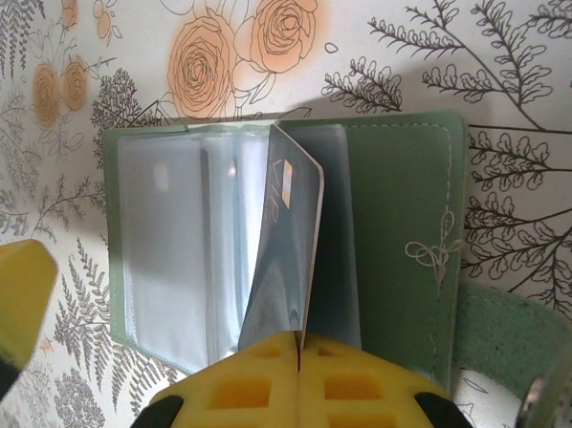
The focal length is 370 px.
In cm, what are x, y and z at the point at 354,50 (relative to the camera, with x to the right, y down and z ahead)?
(1.9, -4.6, 10.4)

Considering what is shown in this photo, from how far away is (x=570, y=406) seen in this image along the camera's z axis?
81 mm

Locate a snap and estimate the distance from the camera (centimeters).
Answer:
[531,404], 8.5 centimeters

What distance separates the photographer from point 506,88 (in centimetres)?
8.2

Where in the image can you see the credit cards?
[286,239]

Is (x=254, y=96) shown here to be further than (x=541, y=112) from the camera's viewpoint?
Yes

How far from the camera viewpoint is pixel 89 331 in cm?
22.6

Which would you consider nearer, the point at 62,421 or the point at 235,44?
the point at 235,44

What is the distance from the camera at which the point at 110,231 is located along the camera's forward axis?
0.651 feet

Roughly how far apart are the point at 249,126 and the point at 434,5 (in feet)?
0.221

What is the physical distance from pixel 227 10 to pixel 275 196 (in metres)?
0.072

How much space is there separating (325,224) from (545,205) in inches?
2.13

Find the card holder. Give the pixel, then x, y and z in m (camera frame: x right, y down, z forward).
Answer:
(396, 220), at (0.029, 0.002, 0.099)

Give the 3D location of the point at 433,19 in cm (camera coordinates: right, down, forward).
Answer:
(3.6, -4.8, 9.0)

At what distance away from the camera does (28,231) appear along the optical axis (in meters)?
0.272

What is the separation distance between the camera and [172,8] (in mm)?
150

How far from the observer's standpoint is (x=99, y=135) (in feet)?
0.643

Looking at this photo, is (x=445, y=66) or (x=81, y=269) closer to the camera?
(x=445, y=66)

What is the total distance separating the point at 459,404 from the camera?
0.313 ft

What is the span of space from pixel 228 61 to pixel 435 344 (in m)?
0.113
